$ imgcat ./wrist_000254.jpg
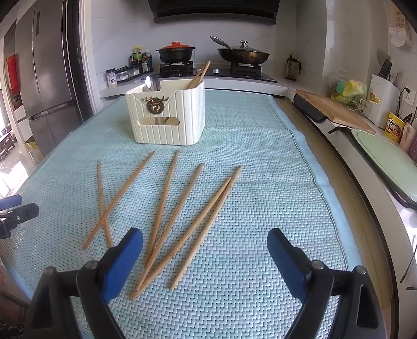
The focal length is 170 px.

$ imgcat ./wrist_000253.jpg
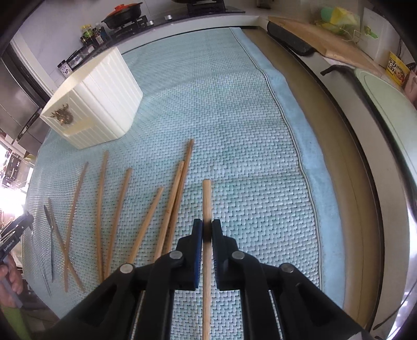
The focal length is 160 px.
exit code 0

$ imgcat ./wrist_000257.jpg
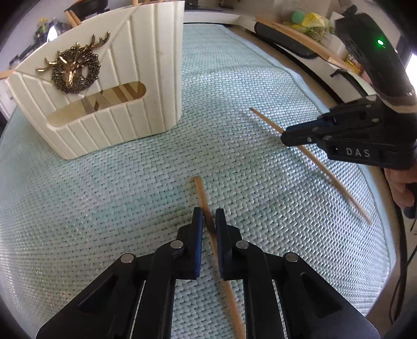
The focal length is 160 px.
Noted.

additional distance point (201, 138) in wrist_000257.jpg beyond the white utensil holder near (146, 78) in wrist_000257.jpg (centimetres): 6
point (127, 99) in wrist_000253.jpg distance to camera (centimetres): 21
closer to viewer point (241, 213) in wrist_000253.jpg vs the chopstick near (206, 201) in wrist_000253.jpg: chopstick near (206, 201) in wrist_000253.jpg
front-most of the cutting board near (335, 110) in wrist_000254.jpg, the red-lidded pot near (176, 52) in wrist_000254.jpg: cutting board
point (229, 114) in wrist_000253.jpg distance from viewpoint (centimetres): 22
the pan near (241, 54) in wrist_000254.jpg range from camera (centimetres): 80
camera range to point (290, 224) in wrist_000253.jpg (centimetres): 15
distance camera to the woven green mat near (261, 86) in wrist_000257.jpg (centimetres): 22
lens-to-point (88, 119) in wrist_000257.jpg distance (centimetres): 10
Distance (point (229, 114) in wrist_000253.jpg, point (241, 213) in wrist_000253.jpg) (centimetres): 14
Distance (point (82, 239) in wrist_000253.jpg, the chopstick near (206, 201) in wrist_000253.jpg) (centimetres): 21
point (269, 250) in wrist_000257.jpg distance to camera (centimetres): 12
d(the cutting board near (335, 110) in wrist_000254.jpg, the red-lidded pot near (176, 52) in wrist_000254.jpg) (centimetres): 91
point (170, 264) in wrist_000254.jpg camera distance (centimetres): 18
